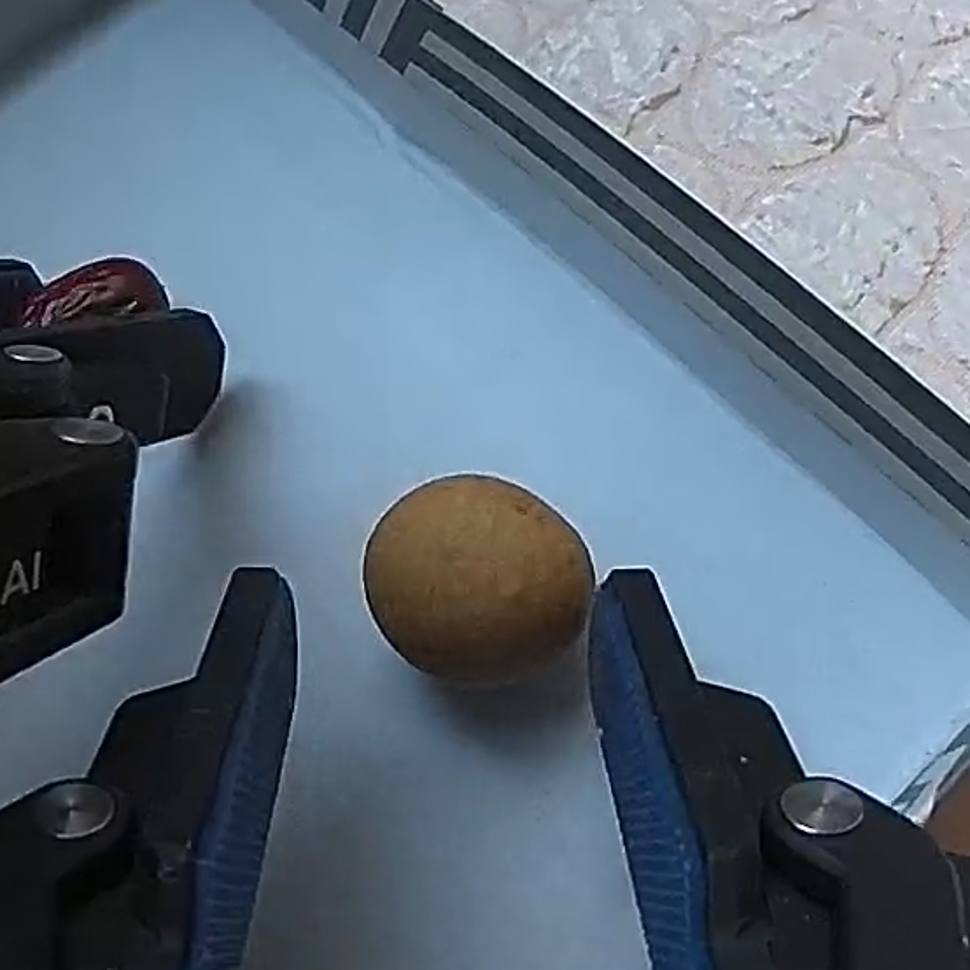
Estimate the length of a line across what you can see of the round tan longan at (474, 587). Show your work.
Real size ≈ 2.5 cm
Edge pixels: (422, 674), (531, 493)
Apparent size = √((531 - 422)² + (674 - 493)²) = 211 px
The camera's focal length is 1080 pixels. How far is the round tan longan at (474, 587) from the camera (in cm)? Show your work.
Depth = focal length × real size / apparent size = 1080 × 2.5 / 211 = 12.8 cm
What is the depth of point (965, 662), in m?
0.127
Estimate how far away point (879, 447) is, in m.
0.126
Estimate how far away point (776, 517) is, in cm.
14.4
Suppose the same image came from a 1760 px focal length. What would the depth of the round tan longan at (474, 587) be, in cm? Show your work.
Depth = focal length × real size / apparent size = 1760 × 2.5 / 211 = 20.9 cm
